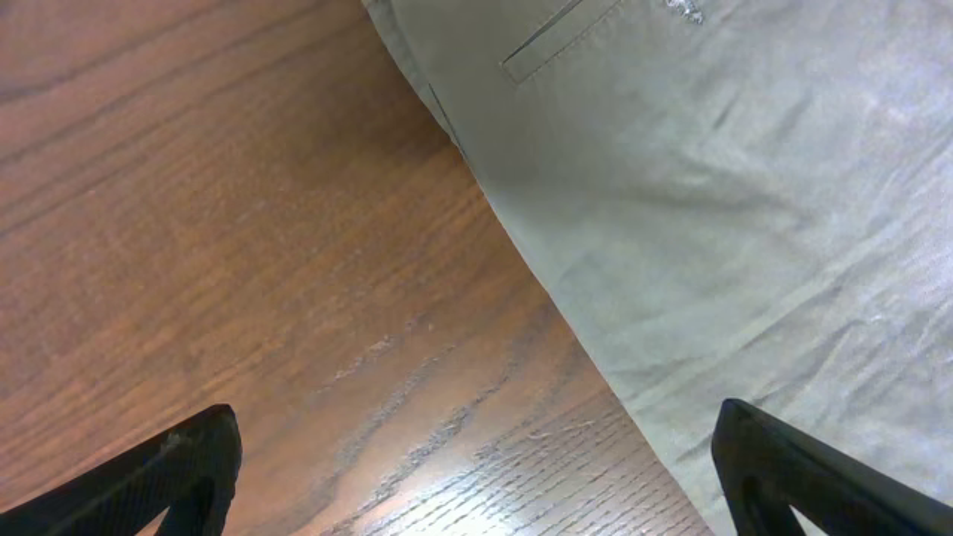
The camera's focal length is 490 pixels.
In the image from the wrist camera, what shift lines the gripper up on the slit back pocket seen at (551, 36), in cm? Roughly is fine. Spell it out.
right three centimetres; up seven centimetres
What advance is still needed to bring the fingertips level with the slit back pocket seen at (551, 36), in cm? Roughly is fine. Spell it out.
fourteen centimetres
